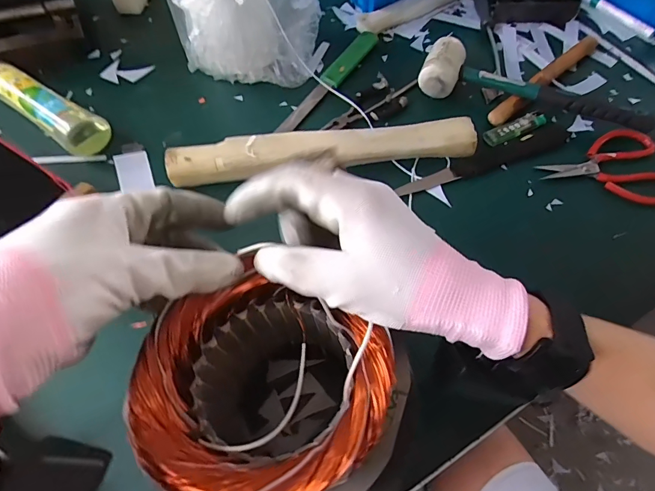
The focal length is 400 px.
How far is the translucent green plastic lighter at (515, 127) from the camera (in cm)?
51.0
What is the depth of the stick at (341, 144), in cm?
45.2
